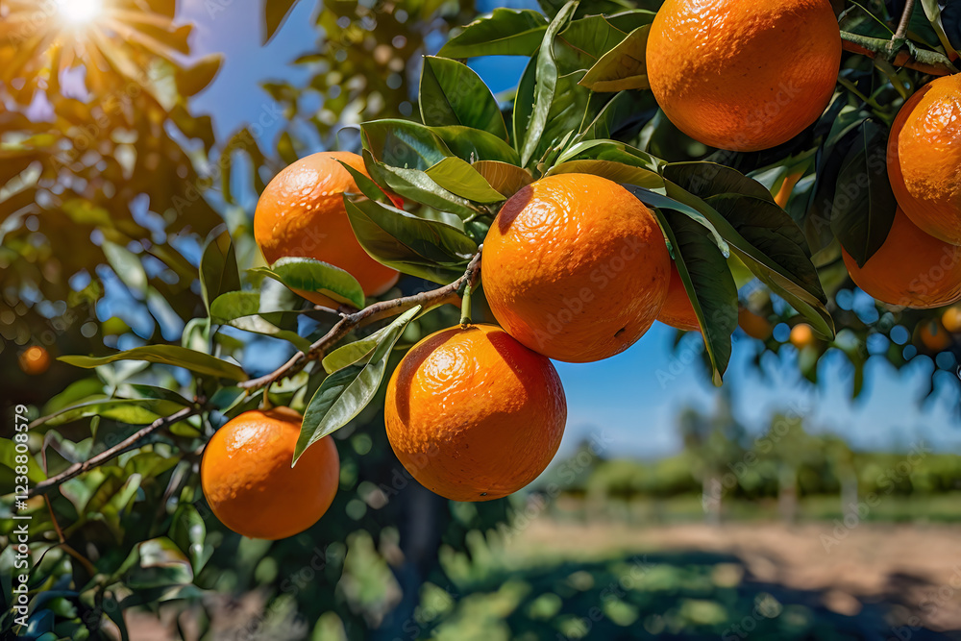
Next: overall length of the glossy leaf seen at 164,358. Give it in m. Tell me briefly.
Answer:
Approximately 0.095 m.
Can I get the width of the orange seen at 576,268 (m)? Tell me briefly.
Answer:
0.072 m, roughly.
Depth reading at the glossy leaf seen at 164,358 (m)? Tell me briefly.
Answer:
It's roughly 0.330 m from the lens.
